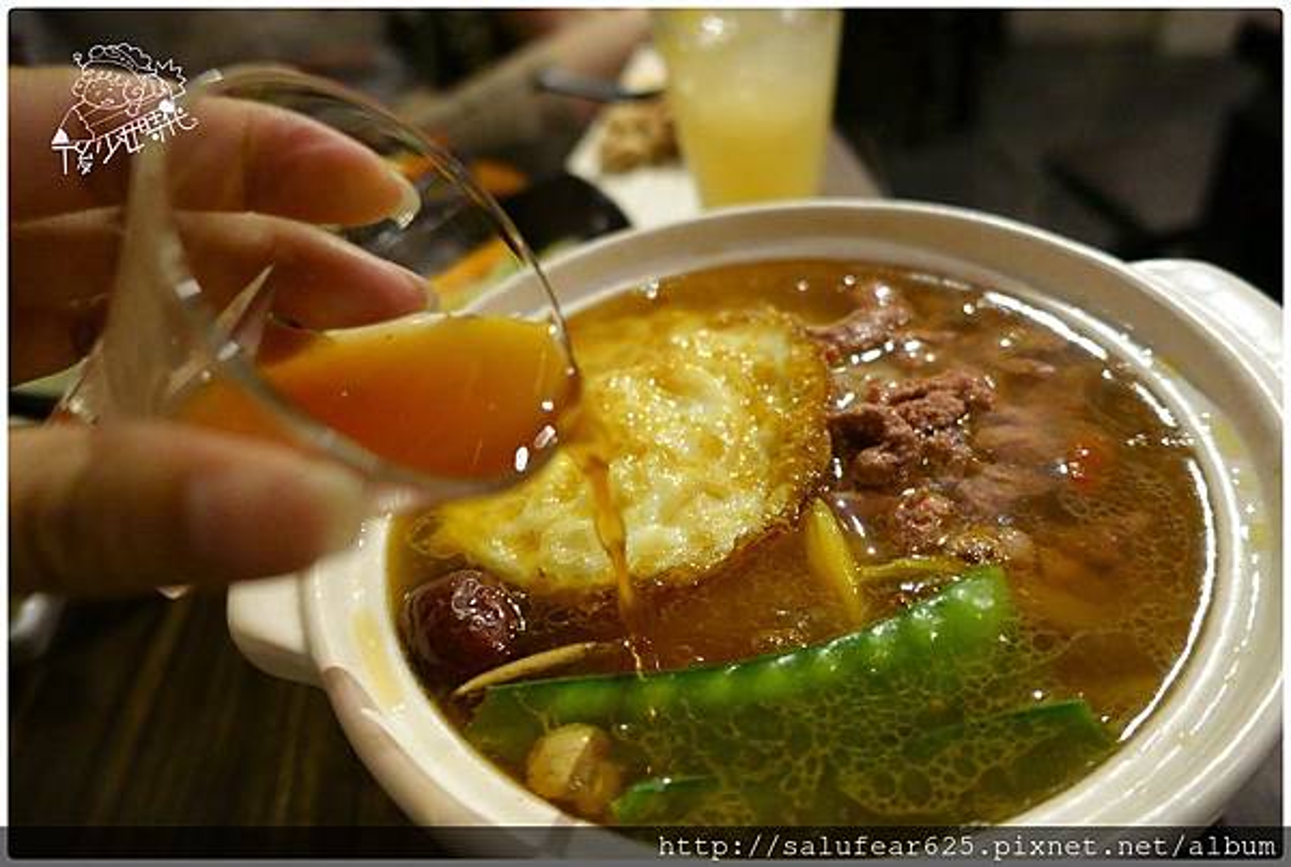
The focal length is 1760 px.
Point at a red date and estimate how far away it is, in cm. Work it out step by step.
Pixel: (461, 622)
Endpoints: (401, 631), (521, 614)
Span in pixels = √((521 − 401)² + (631 − 614)²) = 121 px
Actual span ≈ 2.3 cm
Distance from the camera = focal length × actual span / span in pixels = 1760 × 2.3 / 121 = 33.5 cm
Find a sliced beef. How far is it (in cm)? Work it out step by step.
Pixel: (911, 429)
Endpoints: (846, 457), (992, 392)
Span in pixels = √((992 − 846)² + (457 − 392)²) = 160 px
Actual span ≈ 3.2 cm
Distance from the camera = focal length × actual span / span in pixels = 1760 × 3.2 / 160 = 35.2 cm
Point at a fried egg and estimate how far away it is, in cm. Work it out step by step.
Pixel: (659, 455)
Endpoints: (478, 566), (818, 356)
Span in pixels = √((818 − 478)² + (566 − 356)²) = 400 px
Actual span ≈ 8.0 cm
Distance from the camera = focal length × actual span / span in pixels = 1760 × 8.0 / 400 = 35.2 cm
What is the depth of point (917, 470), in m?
0.348
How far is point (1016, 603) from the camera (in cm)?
32.1
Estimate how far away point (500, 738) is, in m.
0.313
